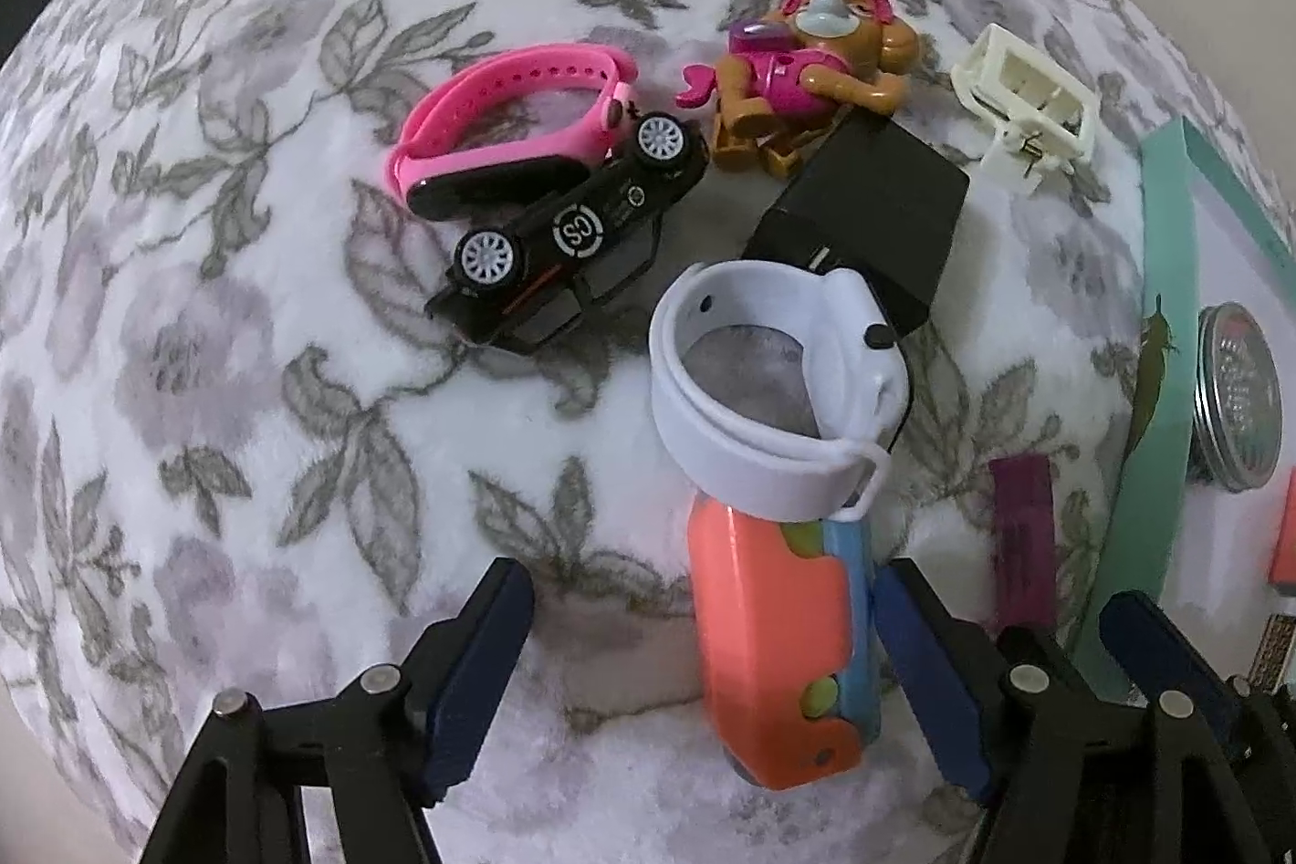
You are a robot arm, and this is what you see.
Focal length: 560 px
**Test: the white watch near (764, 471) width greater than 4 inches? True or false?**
false

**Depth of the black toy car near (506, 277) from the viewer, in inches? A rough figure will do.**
4 inches

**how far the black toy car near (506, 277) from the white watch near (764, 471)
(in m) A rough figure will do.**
0.06 metres

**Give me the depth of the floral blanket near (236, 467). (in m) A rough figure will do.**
0.11 metres

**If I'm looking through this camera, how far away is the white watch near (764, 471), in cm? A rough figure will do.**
9 centimetres

